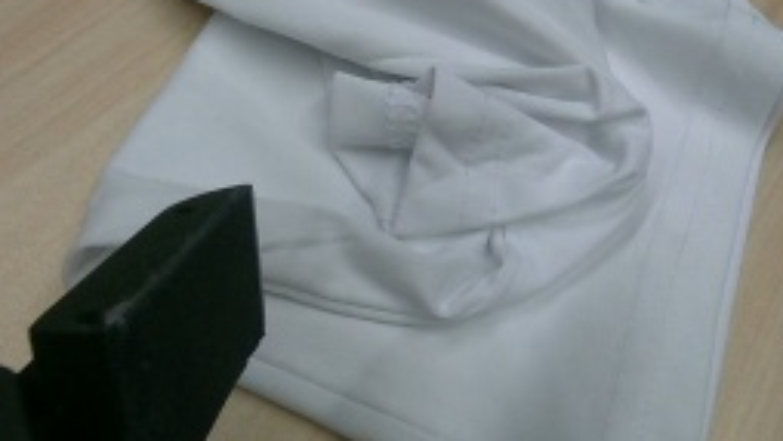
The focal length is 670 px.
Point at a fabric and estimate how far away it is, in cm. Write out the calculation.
Location: (485, 78)
Endpoints: (163, 87), (753, 187)
Size in the image = sqrt((753 - 163)^2 + (187 - 87)^2) = 598 px
Actual size ≈ 15.5 cm
Depth = focal length * actual size / size in the image = 670 * 15.5 / 598 = 17.4 cm
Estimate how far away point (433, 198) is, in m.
0.150
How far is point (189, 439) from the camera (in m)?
0.072
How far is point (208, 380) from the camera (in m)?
0.075
